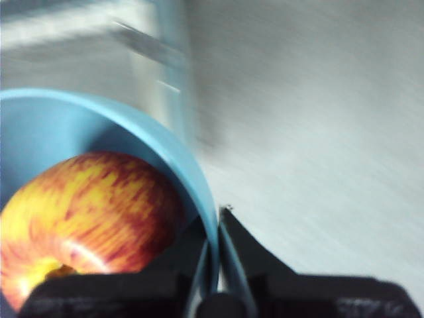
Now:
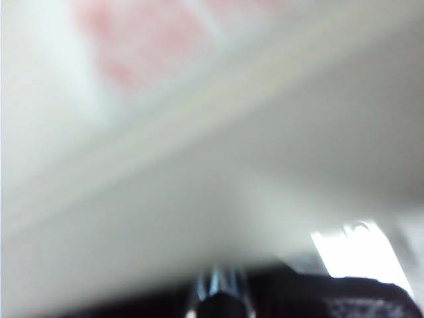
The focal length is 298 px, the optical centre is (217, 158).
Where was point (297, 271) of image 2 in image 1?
on the gripper
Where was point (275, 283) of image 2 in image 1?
on the gripper
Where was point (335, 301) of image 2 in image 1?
on the gripper
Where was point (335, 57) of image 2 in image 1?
out of view
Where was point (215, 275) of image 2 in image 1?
moved
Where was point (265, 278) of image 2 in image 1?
on the gripper
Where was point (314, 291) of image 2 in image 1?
on the gripper
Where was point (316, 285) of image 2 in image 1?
on the gripper
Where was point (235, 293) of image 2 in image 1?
on the gripper
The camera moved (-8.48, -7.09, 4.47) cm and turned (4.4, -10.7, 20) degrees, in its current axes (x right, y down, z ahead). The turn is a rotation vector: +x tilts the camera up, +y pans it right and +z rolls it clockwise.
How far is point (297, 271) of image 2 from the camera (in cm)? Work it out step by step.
In image 1: it moves with the camera, so can't triangulate
Depth by eye ≈ 8.1 cm
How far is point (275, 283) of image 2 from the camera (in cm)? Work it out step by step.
In image 1: it moves with the camera, so can't triangulate
Depth by eye ≈ 8.0 cm
